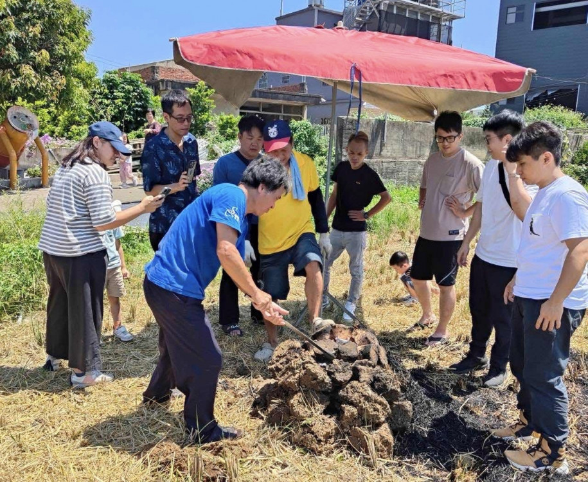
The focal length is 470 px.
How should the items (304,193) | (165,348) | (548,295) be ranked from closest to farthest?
(548,295)
(165,348)
(304,193)

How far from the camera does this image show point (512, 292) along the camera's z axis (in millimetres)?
2879

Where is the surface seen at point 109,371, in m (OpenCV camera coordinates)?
(-1.39, 0.98, 3.56)

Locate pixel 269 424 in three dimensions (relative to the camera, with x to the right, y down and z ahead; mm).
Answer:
(-150, 1131, 2918)

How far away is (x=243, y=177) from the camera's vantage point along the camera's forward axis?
255cm

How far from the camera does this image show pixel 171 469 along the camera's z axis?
7.89 ft

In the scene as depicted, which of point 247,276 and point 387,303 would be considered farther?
point 387,303

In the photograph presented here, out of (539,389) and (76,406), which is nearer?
(539,389)

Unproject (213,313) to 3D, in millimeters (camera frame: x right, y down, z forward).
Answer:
(-820, 739, 4797)

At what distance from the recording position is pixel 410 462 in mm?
2699

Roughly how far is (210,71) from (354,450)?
316 cm

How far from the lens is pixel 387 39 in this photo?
13.7ft

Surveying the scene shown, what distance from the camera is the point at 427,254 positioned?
4152 millimetres

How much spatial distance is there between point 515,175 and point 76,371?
324 cm

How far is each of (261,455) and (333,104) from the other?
118 inches

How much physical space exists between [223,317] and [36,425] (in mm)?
1744

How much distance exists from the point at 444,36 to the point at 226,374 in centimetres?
3675

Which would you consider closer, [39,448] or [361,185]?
[39,448]

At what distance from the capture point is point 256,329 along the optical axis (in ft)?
14.6

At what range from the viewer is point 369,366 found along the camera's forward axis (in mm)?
2938

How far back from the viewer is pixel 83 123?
1661 cm

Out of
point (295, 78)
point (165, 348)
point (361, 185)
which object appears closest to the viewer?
point (165, 348)

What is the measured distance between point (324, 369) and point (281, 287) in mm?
1073
